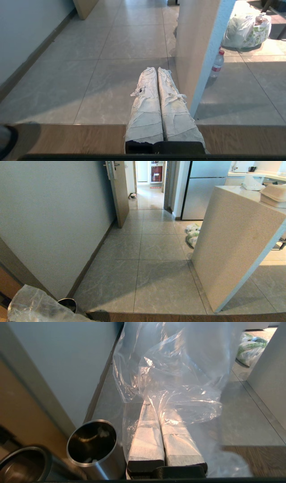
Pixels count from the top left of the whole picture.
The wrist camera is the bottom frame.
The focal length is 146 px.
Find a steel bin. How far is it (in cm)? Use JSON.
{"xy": [95, 447], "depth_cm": 70.0}
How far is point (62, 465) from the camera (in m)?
0.578
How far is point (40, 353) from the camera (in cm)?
53.9
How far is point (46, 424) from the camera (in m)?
0.591
